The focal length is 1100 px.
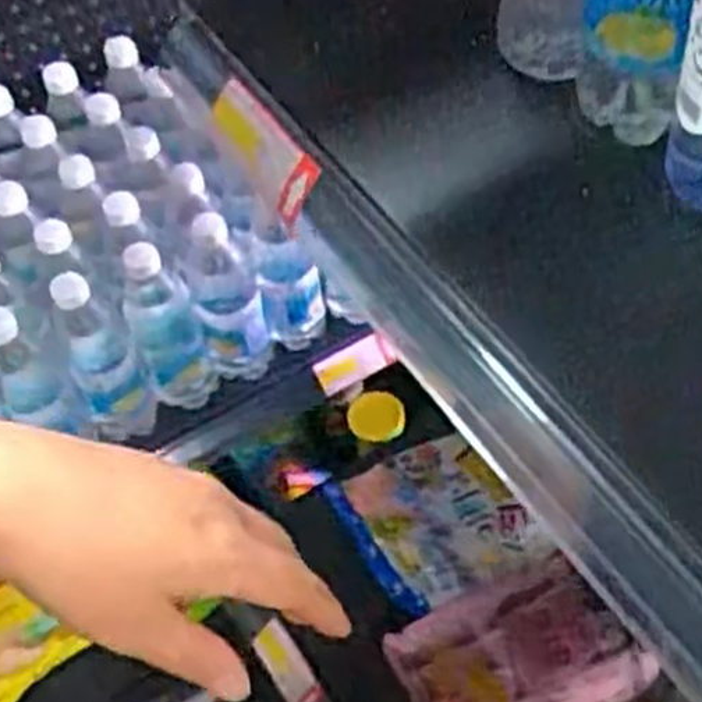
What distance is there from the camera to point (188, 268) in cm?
113.9

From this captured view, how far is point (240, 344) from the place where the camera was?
1.193 metres

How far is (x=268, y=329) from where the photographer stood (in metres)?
1.190

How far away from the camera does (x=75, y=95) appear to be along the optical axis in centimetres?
125.6

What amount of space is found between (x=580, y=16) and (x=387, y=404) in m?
0.944

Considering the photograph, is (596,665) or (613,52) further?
(596,665)

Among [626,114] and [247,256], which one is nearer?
[626,114]

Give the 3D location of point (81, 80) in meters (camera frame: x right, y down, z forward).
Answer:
(-0.303, -0.309, 1.297)

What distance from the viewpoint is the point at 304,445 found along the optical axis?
148.4 cm

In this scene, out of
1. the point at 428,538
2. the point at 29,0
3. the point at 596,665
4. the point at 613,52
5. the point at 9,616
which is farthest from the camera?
the point at 9,616

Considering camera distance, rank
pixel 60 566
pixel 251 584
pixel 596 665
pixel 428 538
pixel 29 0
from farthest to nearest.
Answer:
pixel 29 0
pixel 428 538
pixel 596 665
pixel 251 584
pixel 60 566

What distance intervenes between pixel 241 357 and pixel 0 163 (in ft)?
1.143

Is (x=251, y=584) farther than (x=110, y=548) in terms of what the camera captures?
Yes

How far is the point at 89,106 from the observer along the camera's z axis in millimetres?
1247

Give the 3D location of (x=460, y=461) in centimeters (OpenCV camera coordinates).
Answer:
(11.1, 11.2, 110.7)

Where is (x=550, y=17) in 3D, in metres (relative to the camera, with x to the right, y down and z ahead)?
(0.105, -0.176, 0.569)

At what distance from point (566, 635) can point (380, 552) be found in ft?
0.621

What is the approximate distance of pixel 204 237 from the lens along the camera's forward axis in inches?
43.75

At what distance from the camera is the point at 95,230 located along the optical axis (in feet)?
3.796

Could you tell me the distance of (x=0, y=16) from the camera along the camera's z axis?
3.863 ft

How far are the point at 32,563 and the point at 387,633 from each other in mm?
647

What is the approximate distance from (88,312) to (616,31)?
73.1 cm

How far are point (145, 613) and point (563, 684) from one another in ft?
2.044
